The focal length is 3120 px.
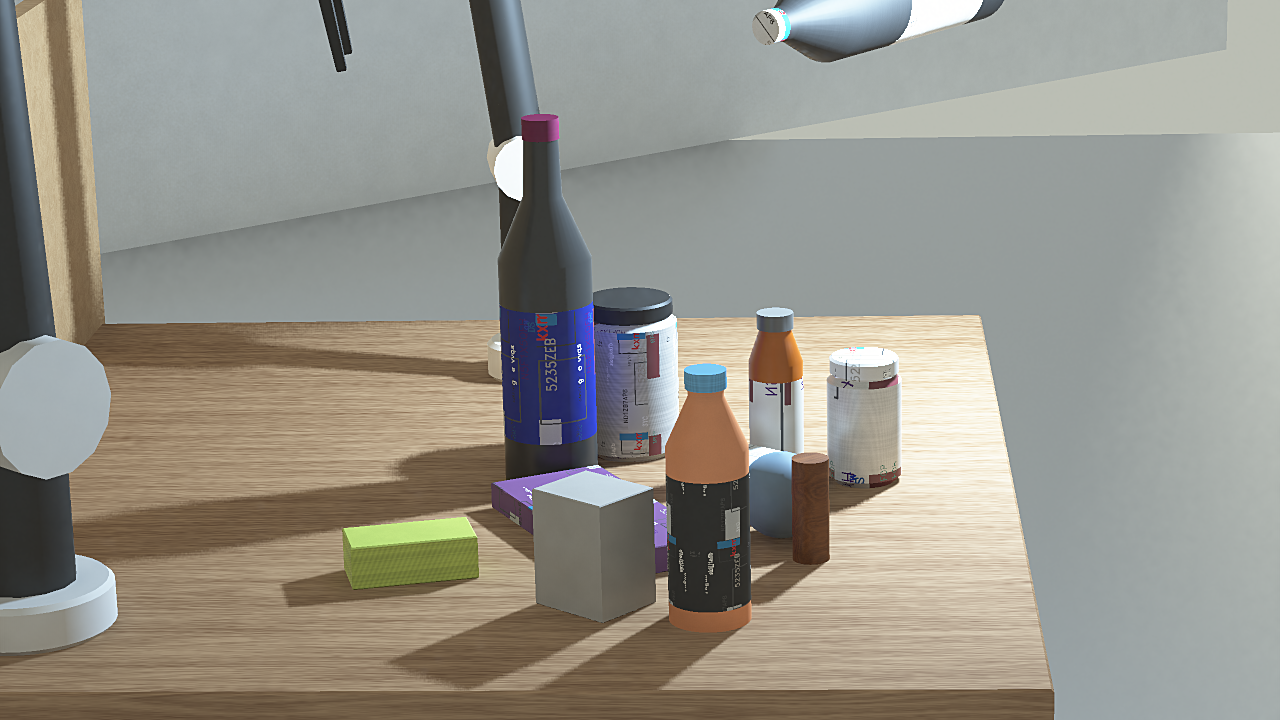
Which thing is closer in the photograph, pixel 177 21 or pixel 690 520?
pixel 690 520

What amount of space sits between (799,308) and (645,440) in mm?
2920

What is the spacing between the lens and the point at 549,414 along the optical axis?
8.248ft

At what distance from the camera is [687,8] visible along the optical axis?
6795 millimetres

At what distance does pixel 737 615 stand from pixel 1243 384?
2896 mm

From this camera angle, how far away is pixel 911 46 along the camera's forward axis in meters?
7.220

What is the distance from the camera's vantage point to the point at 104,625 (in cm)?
223.4

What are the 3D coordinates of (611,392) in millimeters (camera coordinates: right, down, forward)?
(-24, 27, 2585)

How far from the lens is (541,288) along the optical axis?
248.6cm

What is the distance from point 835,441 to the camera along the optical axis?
2.517m

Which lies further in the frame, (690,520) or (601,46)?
(601,46)

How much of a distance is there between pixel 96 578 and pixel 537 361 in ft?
1.408

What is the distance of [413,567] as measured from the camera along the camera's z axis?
7.612 feet

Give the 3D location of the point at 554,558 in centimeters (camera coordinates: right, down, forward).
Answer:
(-6.2, 14.3, 225.3)

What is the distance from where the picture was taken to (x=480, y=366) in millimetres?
2903

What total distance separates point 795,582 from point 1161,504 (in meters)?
2.179

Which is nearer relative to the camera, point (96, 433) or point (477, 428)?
point (96, 433)

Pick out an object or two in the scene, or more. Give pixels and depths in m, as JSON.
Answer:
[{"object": "bottle", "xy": [708, 509], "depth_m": 2.187}, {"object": "box", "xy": [594, 546], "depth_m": 2.222}]
